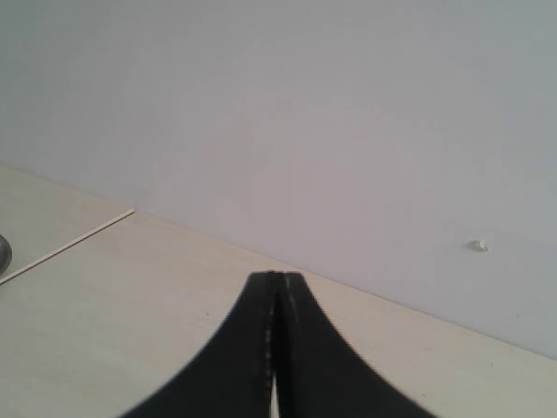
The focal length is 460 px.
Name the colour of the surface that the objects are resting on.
The surface is a pale beige.

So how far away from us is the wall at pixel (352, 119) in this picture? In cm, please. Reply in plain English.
Looking through the camera, the wall at pixel (352, 119) is about 58.1 centimetres away.

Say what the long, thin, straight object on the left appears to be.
It appears to be a thin wooden stick, like a skewer or dowel.

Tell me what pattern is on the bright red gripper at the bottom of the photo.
The gripper is black, not red.

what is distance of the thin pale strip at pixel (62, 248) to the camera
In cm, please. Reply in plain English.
The range from the camera to the thin pale strip at pixel (62, 248) is 56.9 centimetres.

